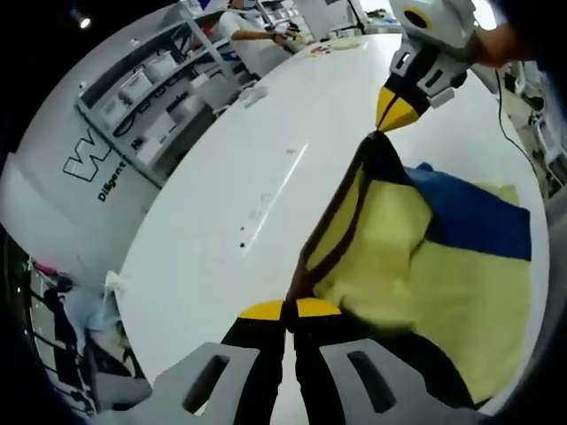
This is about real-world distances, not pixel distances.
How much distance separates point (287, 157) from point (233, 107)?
2.122 ft

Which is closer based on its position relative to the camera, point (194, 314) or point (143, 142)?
point (194, 314)

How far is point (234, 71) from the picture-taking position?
182.1cm

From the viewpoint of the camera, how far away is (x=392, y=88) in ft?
0.464

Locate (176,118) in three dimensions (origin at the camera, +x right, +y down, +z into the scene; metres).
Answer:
(-1.319, -1.123, 1.761)

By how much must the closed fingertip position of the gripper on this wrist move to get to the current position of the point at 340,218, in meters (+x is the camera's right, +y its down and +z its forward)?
(0.044, -0.046, 0.019)

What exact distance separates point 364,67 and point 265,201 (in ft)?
2.241

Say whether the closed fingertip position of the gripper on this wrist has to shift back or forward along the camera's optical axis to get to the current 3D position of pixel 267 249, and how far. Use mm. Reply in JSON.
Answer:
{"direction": "forward", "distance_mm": 176}

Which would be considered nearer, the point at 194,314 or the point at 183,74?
the point at 194,314

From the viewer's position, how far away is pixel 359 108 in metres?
0.400

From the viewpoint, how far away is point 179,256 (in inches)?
15.40

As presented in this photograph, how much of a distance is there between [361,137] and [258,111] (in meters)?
0.459

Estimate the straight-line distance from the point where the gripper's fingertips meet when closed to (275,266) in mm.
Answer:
158

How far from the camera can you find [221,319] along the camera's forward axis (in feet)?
0.861

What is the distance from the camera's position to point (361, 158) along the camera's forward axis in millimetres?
161

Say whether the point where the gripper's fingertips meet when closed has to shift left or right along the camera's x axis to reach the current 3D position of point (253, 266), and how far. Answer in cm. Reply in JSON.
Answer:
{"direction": "left", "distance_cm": 5.1}

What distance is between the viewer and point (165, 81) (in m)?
1.623

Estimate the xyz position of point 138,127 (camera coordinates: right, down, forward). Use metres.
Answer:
(-1.795, -1.018, 1.569)

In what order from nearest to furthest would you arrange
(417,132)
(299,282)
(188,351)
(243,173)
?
(299,282) < (188,351) < (417,132) < (243,173)

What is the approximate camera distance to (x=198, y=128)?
2.101m

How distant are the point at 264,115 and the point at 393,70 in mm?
529

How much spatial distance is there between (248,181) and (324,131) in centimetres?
21.1

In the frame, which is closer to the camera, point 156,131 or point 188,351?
point 188,351

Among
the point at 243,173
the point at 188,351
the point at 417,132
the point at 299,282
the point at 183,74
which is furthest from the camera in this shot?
the point at 183,74

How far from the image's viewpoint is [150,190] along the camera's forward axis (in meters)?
1.898

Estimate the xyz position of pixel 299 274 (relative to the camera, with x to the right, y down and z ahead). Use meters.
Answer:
(0.008, 0.040, 0.116)

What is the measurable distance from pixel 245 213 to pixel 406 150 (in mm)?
332
